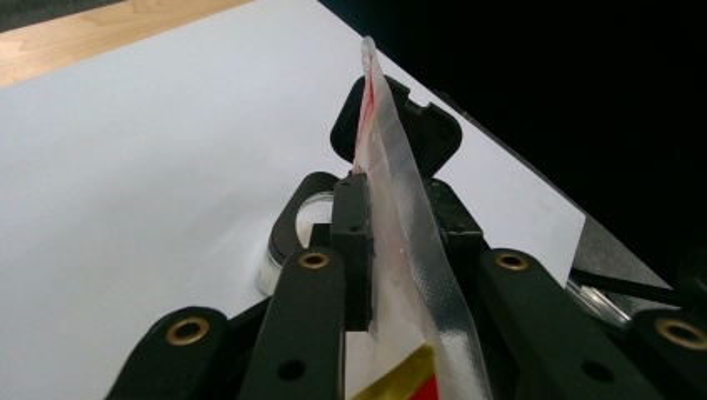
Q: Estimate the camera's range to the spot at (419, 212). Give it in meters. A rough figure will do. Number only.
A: 0.08
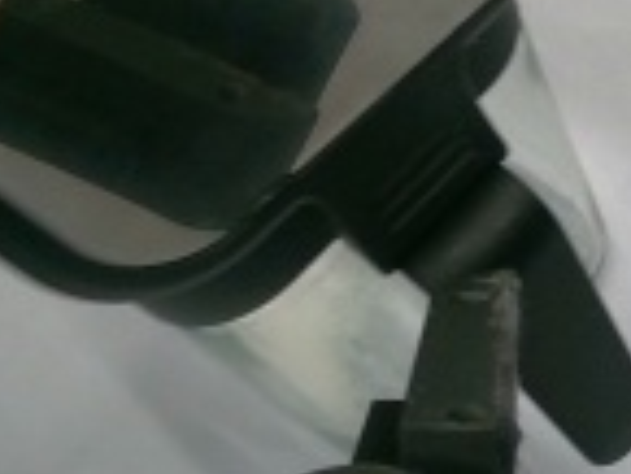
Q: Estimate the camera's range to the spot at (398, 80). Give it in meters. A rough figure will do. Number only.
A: 0.11
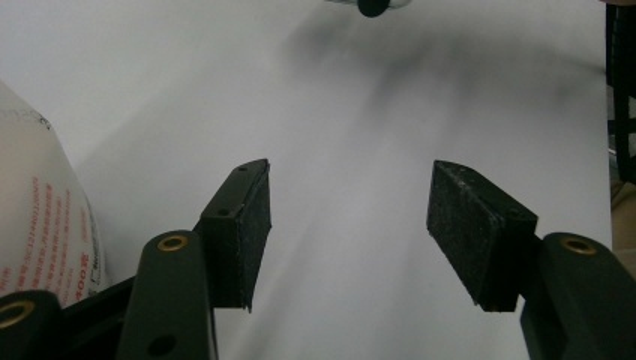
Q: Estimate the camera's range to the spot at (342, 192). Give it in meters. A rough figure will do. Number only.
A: 0.19
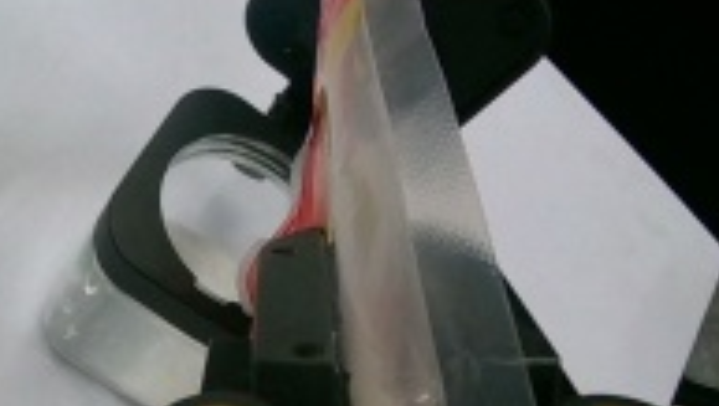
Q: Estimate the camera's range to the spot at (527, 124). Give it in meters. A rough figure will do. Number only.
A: 0.46
